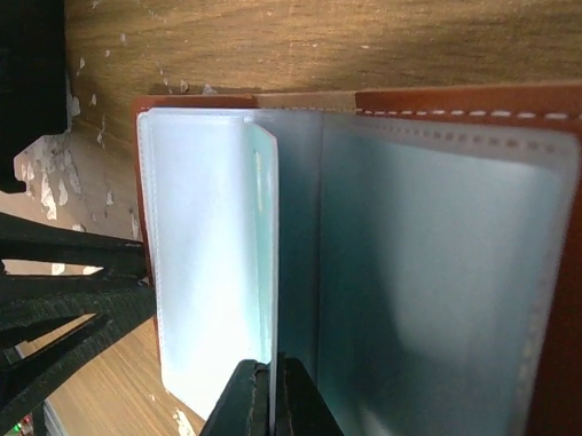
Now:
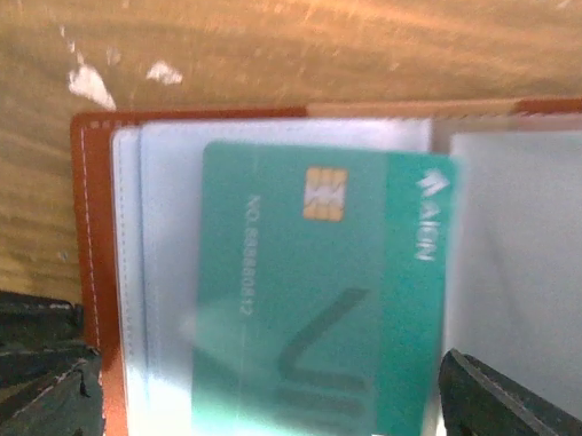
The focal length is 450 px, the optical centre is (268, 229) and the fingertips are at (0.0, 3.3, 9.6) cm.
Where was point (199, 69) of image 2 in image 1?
[227, 83]
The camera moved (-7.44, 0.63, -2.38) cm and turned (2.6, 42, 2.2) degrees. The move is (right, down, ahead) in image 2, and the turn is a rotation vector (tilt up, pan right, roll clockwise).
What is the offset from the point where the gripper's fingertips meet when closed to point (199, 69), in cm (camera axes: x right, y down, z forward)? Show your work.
Same point in image 1: (227, 83)
Lens distortion: small
With the camera's turn undone = (227, 83) rotated by (-2.6, -42, -2.2) degrees = (-222, 55)
Disparity in x = -222 - 199 = -421 px
Pixels from centre = -222 - 268 = -490 px
Depth = (focal length * move right - pixels from centre * move ahead) / disparity = (450 * (-7.44) - (-490) * (-2.38)) / (-421) = (-3348 - 1166.2) / (-421) = -4514.2 / (-421) = 10.7 cm
Right of the camera = (x - centre x) * depth / focal length = (199 - 268) * 10.7 / 450 = -1.6 cm
Down from the camera = (y - centre y) * depth / focal length = (69 - 229) * 10.7 / 450 = -3.8 cm
From the fingertips = (right, down, depth) - fingertips = (-1.6, -3.8, 10.7) - (0.0, 3.3, 9.6) = (-1.6, -7.1, 1.1) cm
If I closed now, would that point be between the fingertips? no
